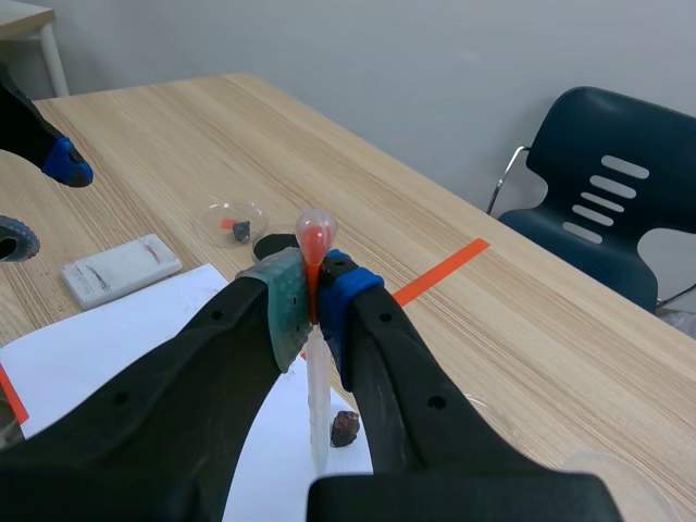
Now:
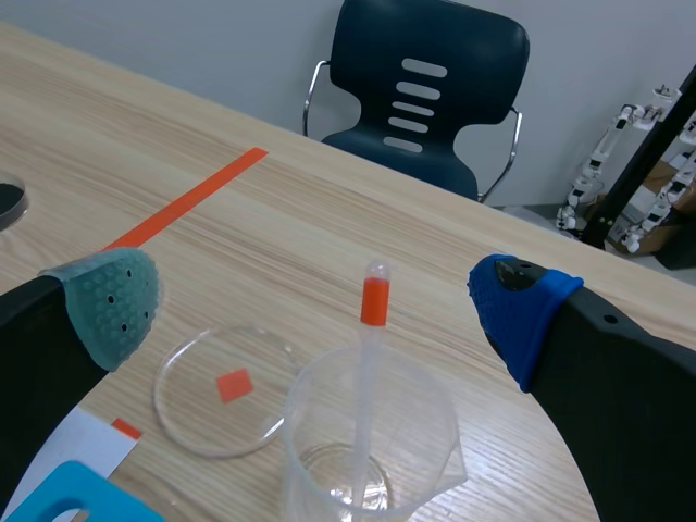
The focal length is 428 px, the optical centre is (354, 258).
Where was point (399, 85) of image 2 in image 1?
[593, 178]
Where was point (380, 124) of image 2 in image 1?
[563, 209]
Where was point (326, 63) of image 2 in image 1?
[526, 149]
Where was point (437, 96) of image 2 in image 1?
[632, 195]
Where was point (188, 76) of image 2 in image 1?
[396, 139]
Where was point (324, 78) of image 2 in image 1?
[520, 162]
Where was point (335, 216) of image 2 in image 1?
[546, 317]
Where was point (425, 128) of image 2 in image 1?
[610, 222]
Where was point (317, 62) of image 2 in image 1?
[517, 146]
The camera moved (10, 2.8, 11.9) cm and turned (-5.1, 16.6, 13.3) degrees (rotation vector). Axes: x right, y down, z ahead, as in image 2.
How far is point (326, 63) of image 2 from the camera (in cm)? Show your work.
Same point in image 1: (526, 149)
Lens distortion: small
With the camera's turn undone = (526, 149) rotated by (5.1, -16.6, -13.3) degrees = (365, 94)
Disparity in x = 365 - 326 = 39 px
Pixels from centre = 365 - 354 = 11 px
Depth = (focal length * move right - pixels from centre * move ahead) / disparity = (428 * 10 - 11 * 11.9) / 39 = (4280 - 130.9) / 39 = 4149.1 / 39 = 106.4 cm
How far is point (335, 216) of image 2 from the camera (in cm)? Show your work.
Same point in image 1: (546, 317)
Lens distortion: small
With the camera's turn undone = (546, 317) rotated by (5.1, -16.6, -13.3) degrees = (415, 247)
Disparity in x = 415 - 335 = 80 px
Pixels from centre = 415 - 354 = 61 px
Depth = (focal length * move right - pixels from centre * move ahead) / disparity = (428 * 10 - 61 * 11.9) / 80 = (4280 - 725.9) / 80 = 3554.1 / 80 = 44.4 cm
